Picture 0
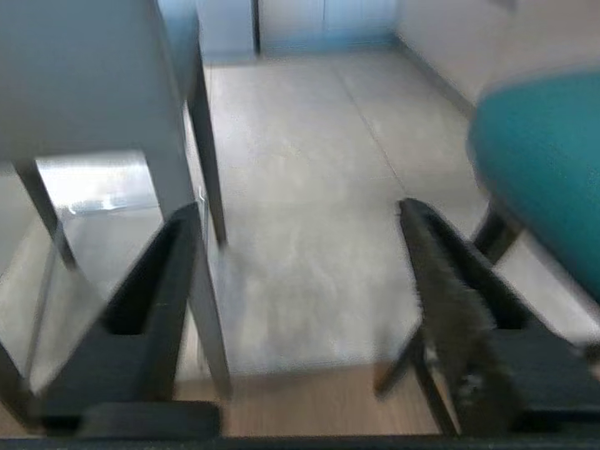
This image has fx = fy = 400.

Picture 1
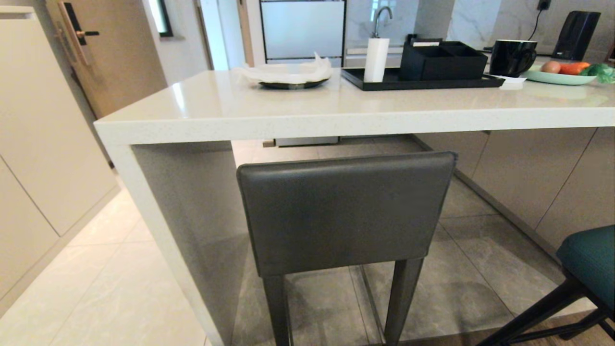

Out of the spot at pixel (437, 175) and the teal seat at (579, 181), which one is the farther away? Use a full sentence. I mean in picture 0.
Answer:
Between the teal seat at (579, 181) and the spot at pixel (437, 175), the one that lies farther from the camera is the spot at pixel (437, 175).
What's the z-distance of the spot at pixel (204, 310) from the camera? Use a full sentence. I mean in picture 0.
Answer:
The camera is separated from the spot at pixel (204, 310) by 0.569 m.
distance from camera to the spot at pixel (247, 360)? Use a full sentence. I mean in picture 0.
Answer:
The camera sees the spot at pixel (247, 360) at a depth of 0.810 m.
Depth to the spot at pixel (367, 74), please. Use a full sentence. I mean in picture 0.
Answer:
Seen from the camera, the spot at pixel (367, 74) lies at a depth of 1.872 m.
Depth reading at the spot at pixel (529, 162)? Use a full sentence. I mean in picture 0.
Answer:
The spot at pixel (529, 162) lies at roughly 0.304 m from the camera.
